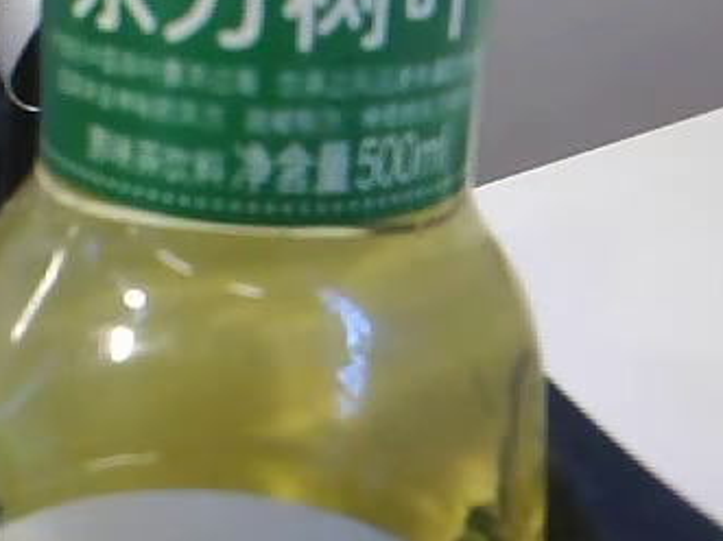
The point at (357, 339) appears at a camera distance of nine centimetres.
Of the point at (158, 171) and the point at (673, 212), the camera is closer to the point at (158, 171).
Of the point at (230, 428) and the point at (512, 197), the more remote from the camera is the point at (512, 197).
The point at (403, 147) appears at a camera distance of nine centimetres.
The point at (75, 478) sits eight centimetres from the camera.
